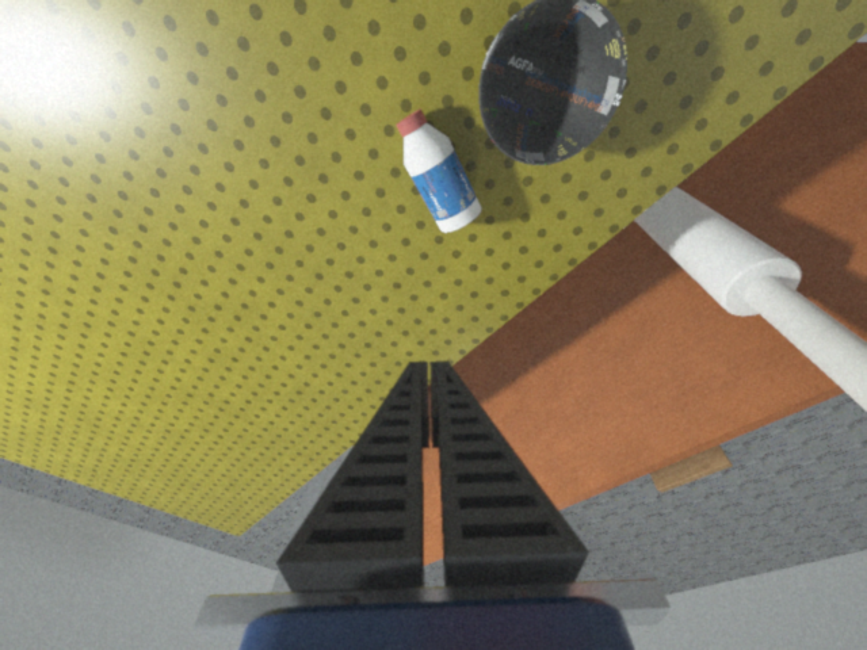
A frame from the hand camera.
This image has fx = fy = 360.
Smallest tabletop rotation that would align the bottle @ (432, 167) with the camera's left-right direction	61°
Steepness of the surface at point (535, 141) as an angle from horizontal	62°
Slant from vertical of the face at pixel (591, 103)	25°
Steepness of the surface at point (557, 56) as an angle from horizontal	0°
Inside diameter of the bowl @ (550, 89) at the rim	122mm
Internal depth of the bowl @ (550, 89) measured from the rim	62mm
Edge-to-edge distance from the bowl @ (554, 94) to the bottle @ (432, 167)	43mm
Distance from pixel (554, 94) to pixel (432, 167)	145mm
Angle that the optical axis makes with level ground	52°
